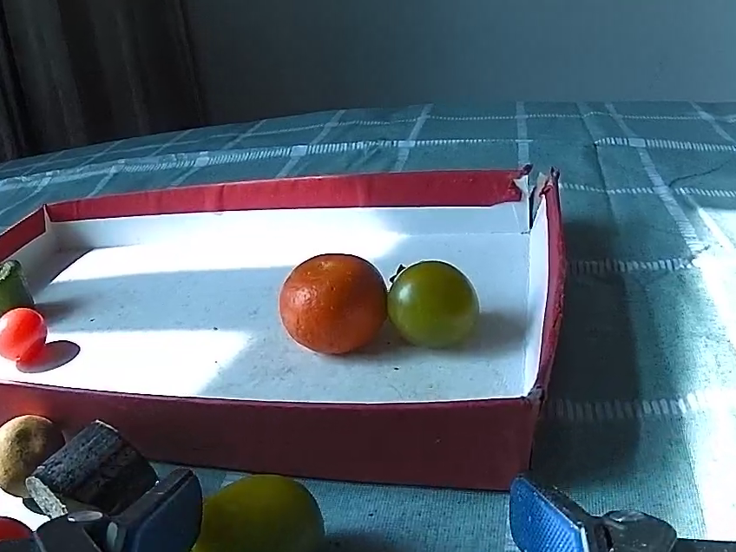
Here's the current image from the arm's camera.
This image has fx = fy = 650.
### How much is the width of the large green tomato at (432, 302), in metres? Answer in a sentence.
The true width of the large green tomato at (432, 302) is 0.04m.

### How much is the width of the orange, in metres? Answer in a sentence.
The true width of the orange is 0.04m.

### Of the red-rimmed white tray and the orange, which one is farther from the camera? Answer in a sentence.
Of the two, the orange and the red-rimmed white tray, the farther is the red-rimmed white tray.

